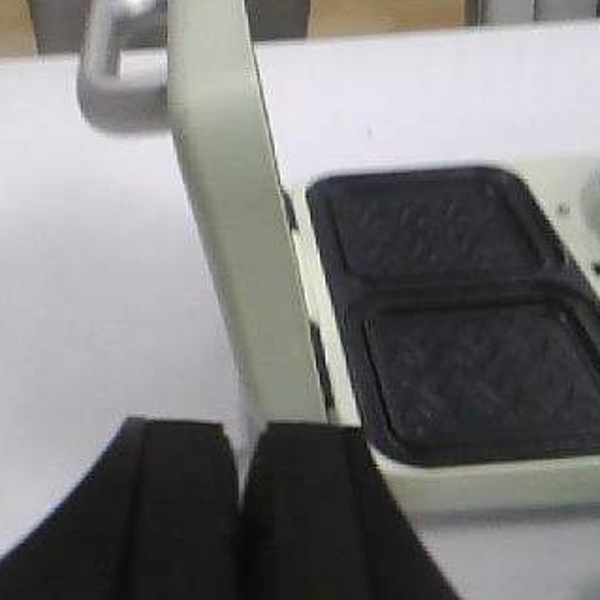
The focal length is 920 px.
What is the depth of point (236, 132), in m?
0.29
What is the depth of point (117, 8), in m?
0.42
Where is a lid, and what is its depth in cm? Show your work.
Location: (217, 108)
Opposite edges: (186, 177), (276, 158)
Apparent size = sqrt((276 - 186)^2 + (177 - 158)^2) = 92 px
True size ≈ 3.0 cm
Distance = focal length * true size / apparent size = 920 * 3.0 / 92 = 30.0 cm
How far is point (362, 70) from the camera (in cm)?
86.3
